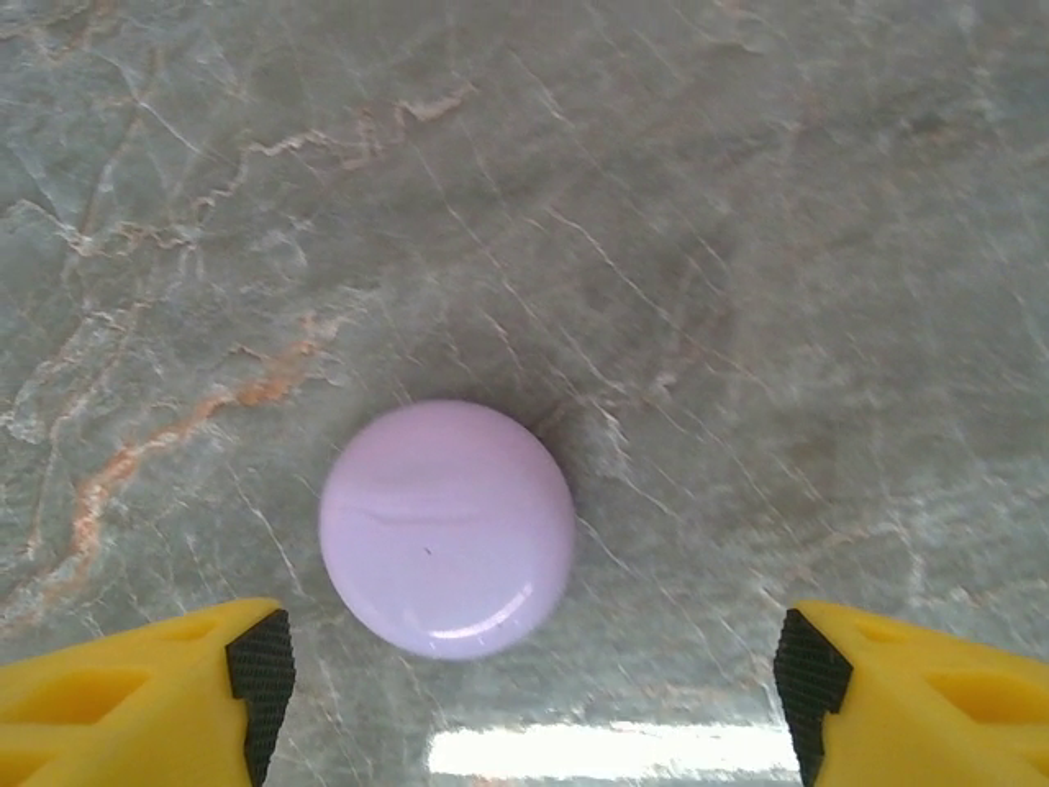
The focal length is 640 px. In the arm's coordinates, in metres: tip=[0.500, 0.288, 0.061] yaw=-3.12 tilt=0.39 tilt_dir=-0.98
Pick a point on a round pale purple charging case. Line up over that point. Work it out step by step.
Round pale purple charging case: at (449, 517)
Where the gripper would land: (559, 571)
Error right in the image: about -0.019 m
Error up in the image: about 0.010 m
Image right, in the arm's axes = (cos(yaw), sin(yaw)) = (cos(-3.12), sin(-3.12)) = (-1.000, -0.022)
Image up, in the arm's axes = (-sin(yaw), cos(yaw)) = (0.022, -1.000)
Move = error right * image right + error up * image up = -0.019 * (-1.000, -0.022) + 0.010 * (0.022, -1.000) = (0.019, -0.010) m
Target = tip + move = (0.500, 0.288) + (0.019, -0.010) = (0.519, 0.278) m
Length of the move = sqrt(0.019^2 + (-0.010)^2) = 0.021 m
Lined up before moving (within 0.02 m)? 0.021 >= 0.02, so no
